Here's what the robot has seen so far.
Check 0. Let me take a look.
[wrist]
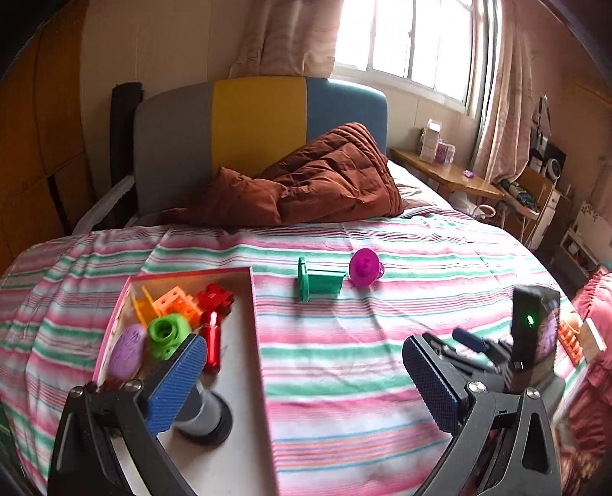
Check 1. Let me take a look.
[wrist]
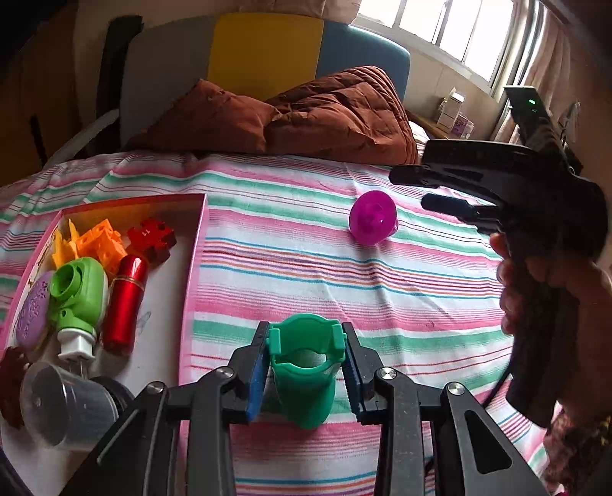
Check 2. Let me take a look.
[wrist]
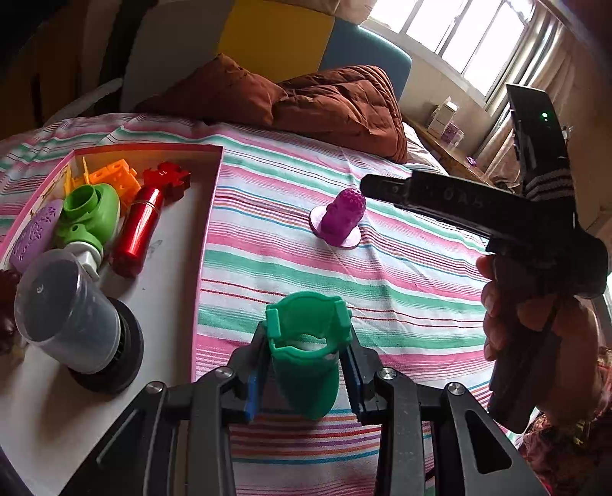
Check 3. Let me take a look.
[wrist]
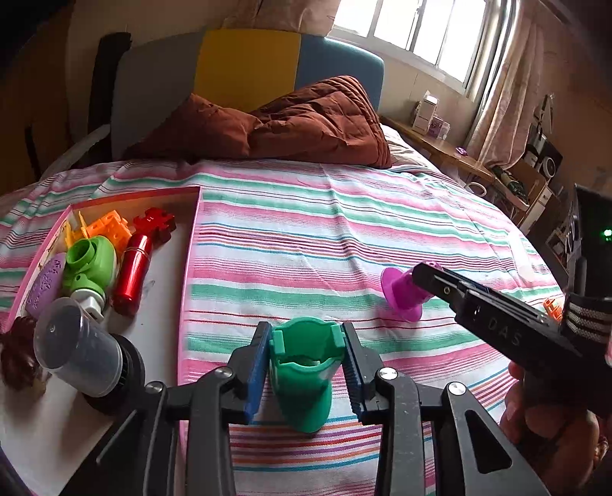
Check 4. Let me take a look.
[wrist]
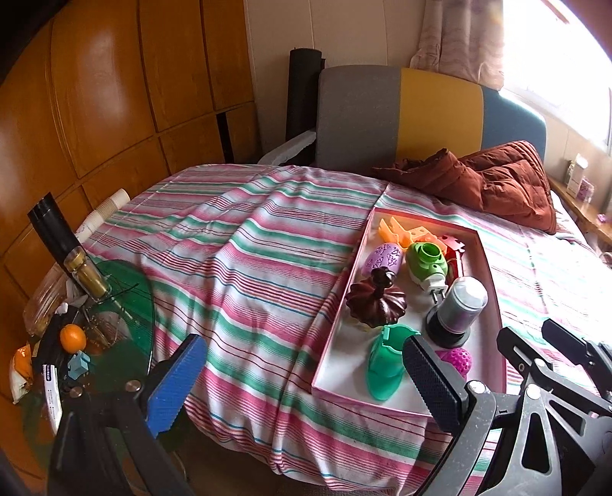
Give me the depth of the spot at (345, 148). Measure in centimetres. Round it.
98 cm
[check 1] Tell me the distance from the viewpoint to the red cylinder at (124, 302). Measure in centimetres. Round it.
12 cm
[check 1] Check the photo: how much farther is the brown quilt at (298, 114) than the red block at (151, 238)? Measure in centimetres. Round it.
13 cm
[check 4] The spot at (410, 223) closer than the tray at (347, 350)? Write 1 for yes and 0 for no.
0
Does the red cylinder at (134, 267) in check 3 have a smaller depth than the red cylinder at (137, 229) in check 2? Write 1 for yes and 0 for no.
0
